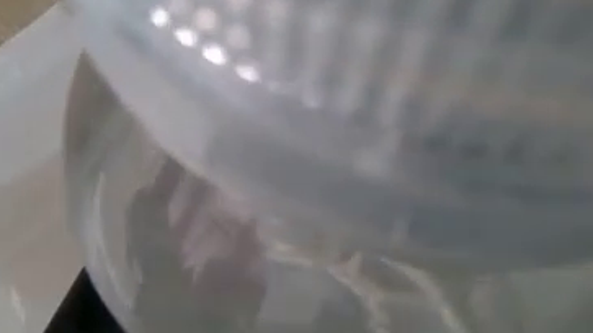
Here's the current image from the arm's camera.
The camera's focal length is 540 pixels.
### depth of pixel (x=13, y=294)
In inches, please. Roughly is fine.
Approximately 6 inches.

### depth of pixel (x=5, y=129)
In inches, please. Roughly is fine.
Approximately 6 inches.

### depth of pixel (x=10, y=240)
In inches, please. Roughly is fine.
Approximately 6 inches.

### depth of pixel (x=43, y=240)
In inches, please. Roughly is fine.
Approximately 6 inches.

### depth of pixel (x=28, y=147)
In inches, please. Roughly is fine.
Approximately 6 inches.

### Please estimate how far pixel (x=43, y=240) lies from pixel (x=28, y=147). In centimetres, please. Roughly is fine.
My estimate is 3 centimetres.

